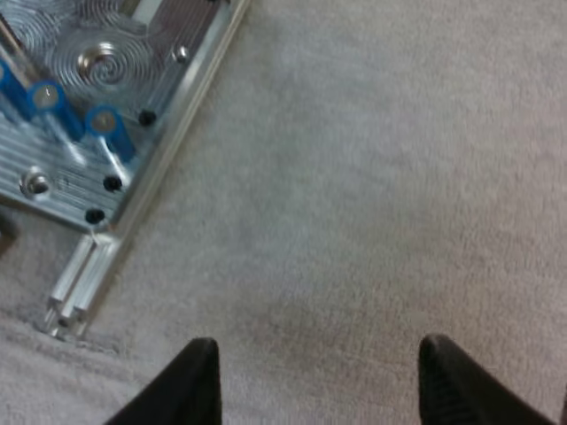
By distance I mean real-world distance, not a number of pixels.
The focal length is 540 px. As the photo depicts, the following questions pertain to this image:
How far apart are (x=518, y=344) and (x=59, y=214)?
1.046 feet

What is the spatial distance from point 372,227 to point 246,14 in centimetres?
18.8

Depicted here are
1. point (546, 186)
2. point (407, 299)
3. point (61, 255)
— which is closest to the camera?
point (61, 255)

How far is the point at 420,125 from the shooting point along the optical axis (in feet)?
1.369

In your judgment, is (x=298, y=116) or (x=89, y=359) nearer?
(x=89, y=359)

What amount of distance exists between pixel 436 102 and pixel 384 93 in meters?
0.042

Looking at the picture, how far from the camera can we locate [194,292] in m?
0.365

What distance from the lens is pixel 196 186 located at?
0.381 metres

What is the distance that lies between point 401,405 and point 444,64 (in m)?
0.262

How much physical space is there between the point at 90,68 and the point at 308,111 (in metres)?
0.155

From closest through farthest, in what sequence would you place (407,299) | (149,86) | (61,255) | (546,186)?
(149,86) → (61,255) → (407,299) → (546,186)

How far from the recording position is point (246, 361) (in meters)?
0.360

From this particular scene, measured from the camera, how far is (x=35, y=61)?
0.324 m

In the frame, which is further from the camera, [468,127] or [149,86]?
[468,127]

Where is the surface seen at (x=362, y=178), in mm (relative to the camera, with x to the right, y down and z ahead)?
(54, -32, 401)

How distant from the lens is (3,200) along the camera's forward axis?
0.319m

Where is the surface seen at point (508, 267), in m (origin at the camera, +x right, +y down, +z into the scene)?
(0.161, 0.035, 0.402)

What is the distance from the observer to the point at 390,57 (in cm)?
42.6

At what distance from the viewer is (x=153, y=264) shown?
365 millimetres

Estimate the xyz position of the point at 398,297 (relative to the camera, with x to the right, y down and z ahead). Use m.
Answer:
(0.077, 0.054, 0.385)

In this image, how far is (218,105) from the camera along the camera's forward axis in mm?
396

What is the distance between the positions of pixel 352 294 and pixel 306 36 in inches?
7.89

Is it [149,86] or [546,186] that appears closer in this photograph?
[149,86]
